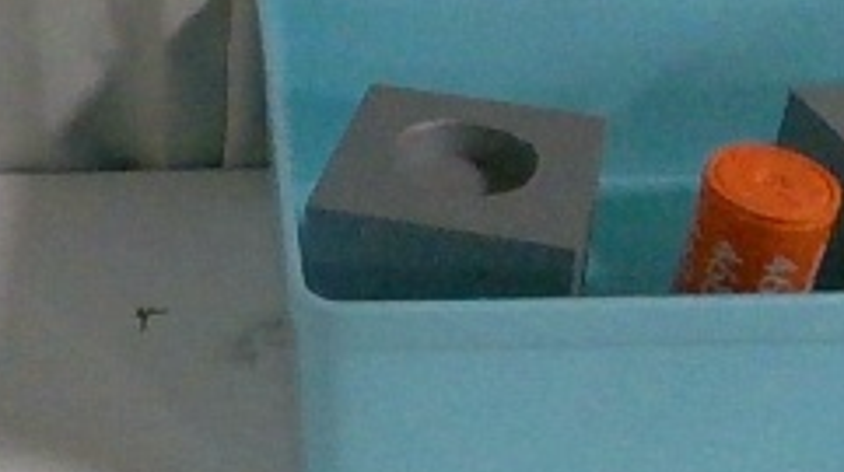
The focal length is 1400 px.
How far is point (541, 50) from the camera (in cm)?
60.0
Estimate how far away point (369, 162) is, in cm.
47.7
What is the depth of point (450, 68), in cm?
60.1
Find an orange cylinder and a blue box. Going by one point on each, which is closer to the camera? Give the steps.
Orange cylinder: at (772, 197), depth ~ 45.0 cm
Blue box: at (632, 407), depth ~ 40.3 cm
Compare the depths: 40.3 < 45.0
Answer: blue box
